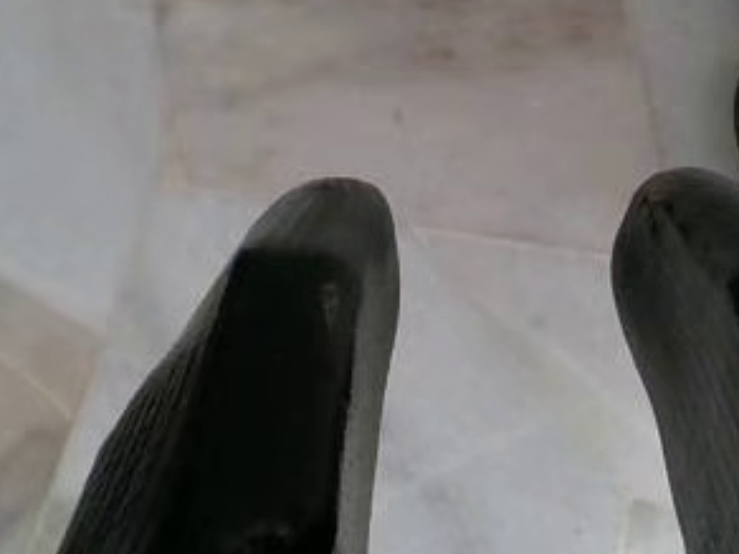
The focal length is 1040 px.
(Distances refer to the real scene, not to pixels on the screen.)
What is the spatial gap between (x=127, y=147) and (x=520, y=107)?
0.976 ft

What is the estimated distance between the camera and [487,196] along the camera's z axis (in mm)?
684

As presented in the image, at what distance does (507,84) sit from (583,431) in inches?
9.26

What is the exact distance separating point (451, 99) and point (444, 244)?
0.098 m

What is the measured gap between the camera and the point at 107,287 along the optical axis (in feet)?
2.610

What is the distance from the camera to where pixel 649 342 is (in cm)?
9.3

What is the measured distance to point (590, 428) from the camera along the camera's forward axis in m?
0.688

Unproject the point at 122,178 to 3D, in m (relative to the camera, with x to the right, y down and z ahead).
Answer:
(-0.183, -0.075, 0.776)

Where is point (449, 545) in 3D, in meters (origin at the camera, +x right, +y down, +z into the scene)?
(0.056, 0.183, 0.733)

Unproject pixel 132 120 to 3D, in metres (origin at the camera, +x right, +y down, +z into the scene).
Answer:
(-0.175, -0.117, 0.766)

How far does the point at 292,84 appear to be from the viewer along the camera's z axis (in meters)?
0.718

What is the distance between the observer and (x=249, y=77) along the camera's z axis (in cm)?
72.8

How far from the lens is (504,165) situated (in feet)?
2.220

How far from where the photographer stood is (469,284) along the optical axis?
0.698m

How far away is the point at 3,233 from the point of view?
2.690 feet

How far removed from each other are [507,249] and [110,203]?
305 mm
